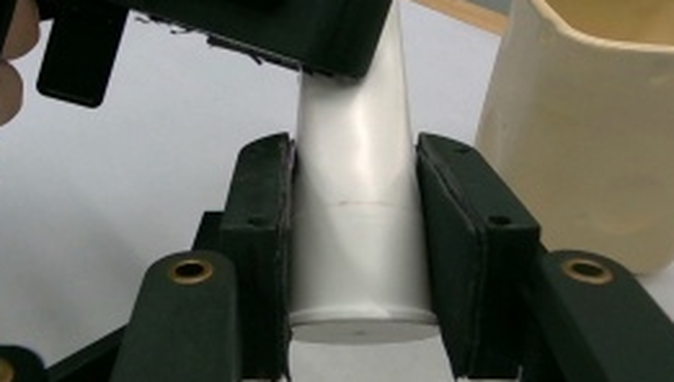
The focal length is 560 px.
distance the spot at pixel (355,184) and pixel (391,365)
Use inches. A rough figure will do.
6 inches.
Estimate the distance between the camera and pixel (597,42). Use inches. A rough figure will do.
7 inches.
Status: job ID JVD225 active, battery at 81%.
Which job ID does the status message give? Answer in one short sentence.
The job ID is JVD225.
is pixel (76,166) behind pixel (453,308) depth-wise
Yes.
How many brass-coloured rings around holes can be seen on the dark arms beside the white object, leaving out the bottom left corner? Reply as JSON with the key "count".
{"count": 2}
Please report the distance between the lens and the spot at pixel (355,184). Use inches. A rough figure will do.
3 inches.
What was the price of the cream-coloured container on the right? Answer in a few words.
Can't tell from the photo.
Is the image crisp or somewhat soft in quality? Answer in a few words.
Somewhat soft.
